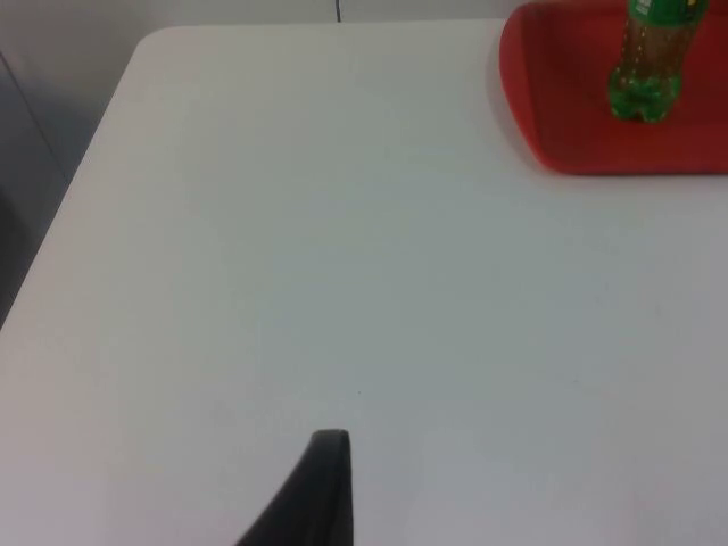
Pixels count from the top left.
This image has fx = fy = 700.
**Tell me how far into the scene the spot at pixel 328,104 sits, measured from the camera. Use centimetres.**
65.8 cm

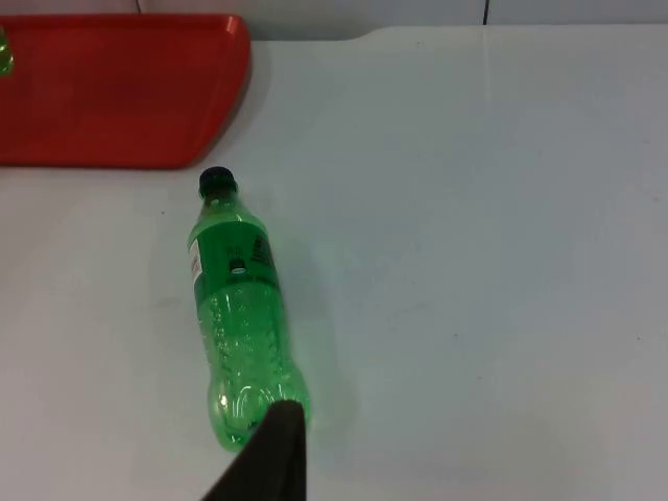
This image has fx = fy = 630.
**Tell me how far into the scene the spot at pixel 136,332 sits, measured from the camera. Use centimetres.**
47.9 cm

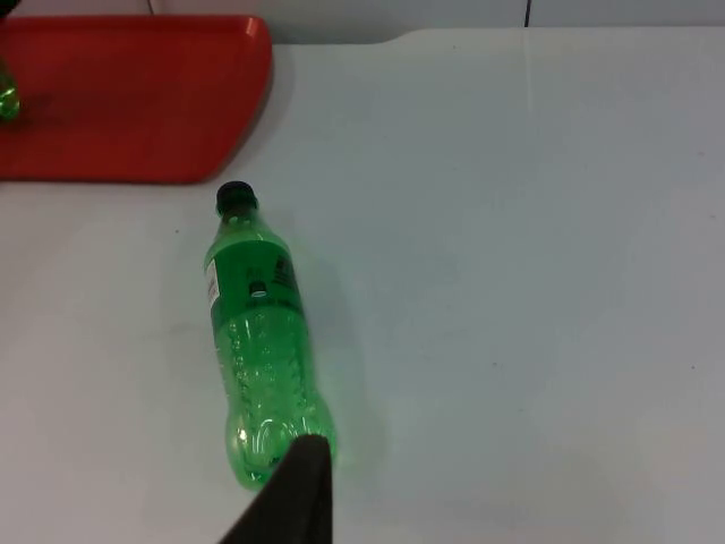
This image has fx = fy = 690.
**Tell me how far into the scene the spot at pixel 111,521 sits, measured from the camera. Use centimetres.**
40.7 cm

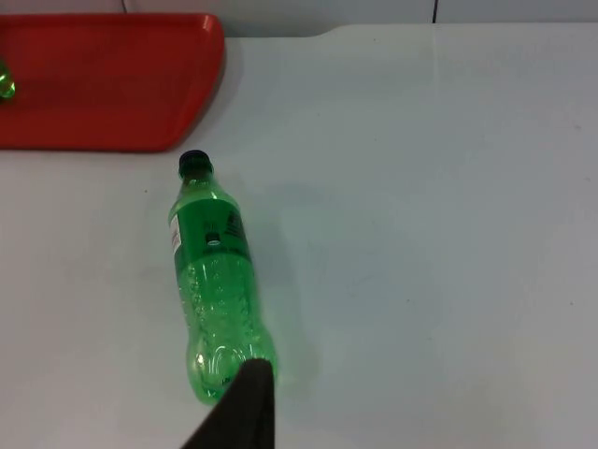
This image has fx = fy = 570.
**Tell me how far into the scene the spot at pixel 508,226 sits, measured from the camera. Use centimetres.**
50.6 cm

